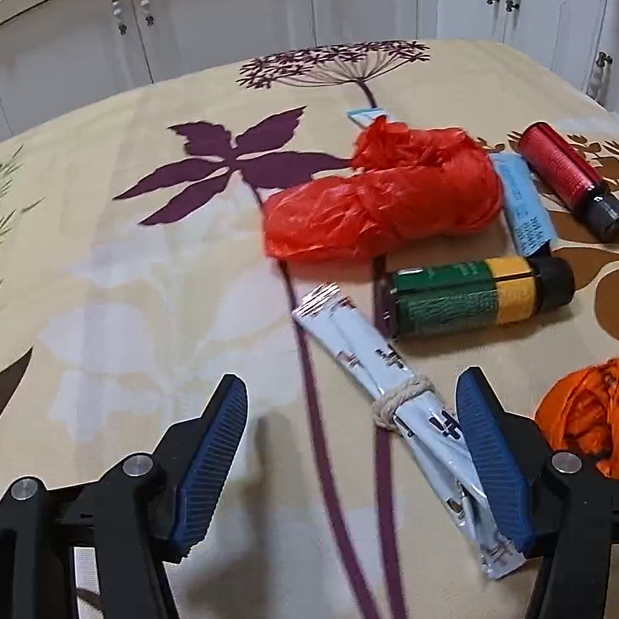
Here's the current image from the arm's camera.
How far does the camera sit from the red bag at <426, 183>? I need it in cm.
about 14.6 cm
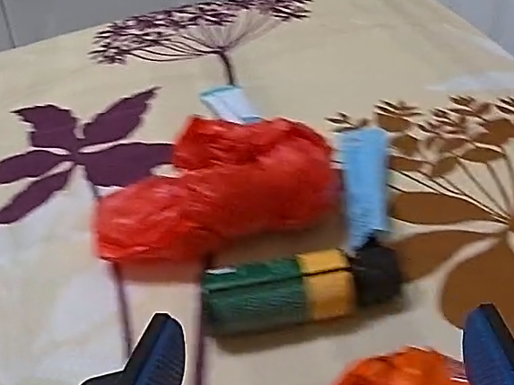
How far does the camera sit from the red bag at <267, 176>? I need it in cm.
about 20.3 cm
